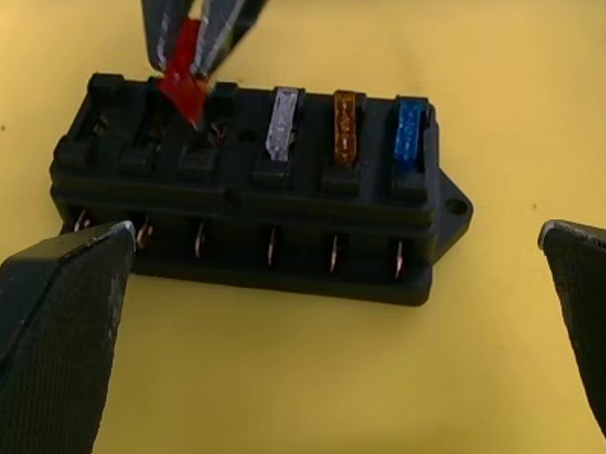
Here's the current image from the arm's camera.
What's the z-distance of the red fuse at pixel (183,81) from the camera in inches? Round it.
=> Roughly 5 inches
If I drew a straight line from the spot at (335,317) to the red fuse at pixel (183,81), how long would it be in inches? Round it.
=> Roughly 3 inches
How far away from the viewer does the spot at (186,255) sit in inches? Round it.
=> Roughly 6 inches
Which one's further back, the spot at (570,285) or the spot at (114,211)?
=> The spot at (114,211)
